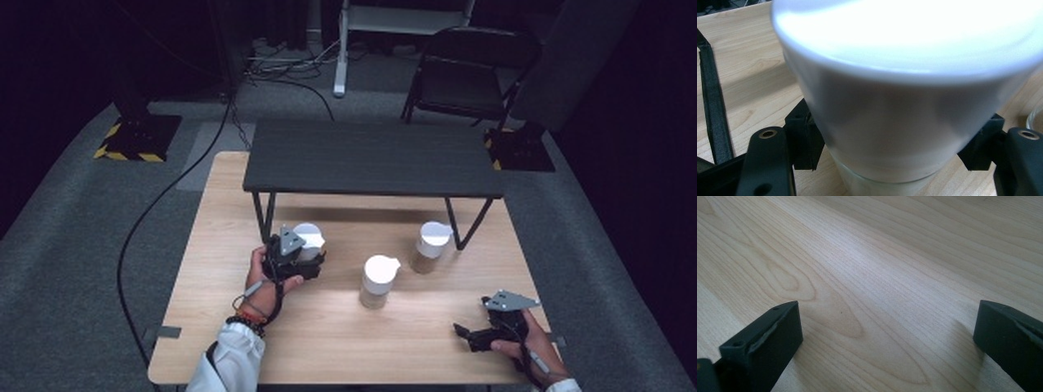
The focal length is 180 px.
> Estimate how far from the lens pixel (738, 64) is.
21.8 cm
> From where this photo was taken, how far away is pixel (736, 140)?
15.5 cm
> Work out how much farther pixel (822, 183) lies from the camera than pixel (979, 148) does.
6.0 cm
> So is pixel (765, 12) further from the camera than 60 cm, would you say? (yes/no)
no
